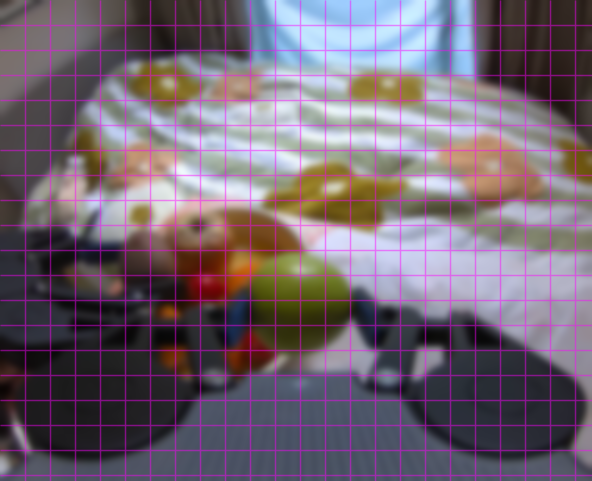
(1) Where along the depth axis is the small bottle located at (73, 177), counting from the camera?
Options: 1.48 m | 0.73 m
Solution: 0.73 m
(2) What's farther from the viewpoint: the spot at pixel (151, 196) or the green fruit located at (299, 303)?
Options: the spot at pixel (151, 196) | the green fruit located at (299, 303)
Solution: the spot at pixel (151, 196)
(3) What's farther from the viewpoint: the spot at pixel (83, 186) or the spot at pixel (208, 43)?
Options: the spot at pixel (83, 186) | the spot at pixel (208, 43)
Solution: the spot at pixel (208, 43)
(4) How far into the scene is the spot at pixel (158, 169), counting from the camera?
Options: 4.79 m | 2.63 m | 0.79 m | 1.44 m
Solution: 0.79 m
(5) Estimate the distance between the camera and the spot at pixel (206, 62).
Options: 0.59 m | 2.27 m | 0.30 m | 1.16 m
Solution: 1.16 m
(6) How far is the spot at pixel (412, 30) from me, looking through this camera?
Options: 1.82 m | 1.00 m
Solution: 1.00 m
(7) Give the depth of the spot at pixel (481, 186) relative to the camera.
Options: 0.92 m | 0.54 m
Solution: 0.54 m
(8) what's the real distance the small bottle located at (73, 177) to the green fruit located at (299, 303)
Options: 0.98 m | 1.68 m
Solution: 0.98 m
